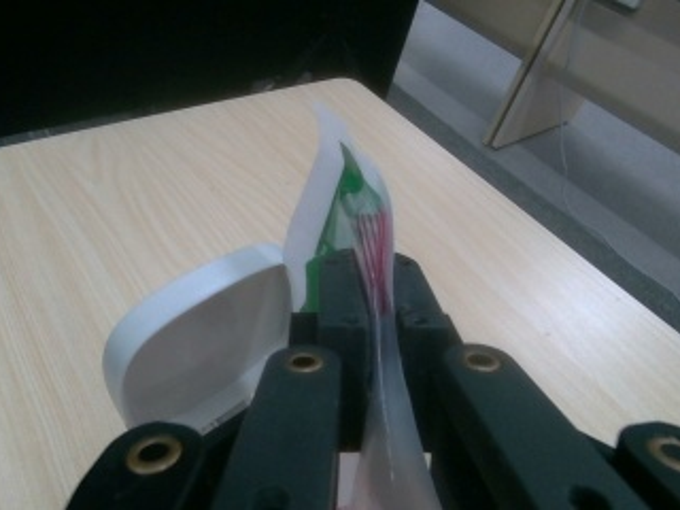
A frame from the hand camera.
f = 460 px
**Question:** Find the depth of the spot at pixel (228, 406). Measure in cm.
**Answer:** Around 18.4 cm

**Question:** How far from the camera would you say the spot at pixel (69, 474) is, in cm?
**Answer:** Around 24.7 cm

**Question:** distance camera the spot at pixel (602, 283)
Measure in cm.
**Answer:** Around 45.2 cm

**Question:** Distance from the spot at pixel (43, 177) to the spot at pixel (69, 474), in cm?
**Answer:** Around 26.0 cm

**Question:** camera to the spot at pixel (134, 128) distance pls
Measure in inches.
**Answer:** Around 18.0 in

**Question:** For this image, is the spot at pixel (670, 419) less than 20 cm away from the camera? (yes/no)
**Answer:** No

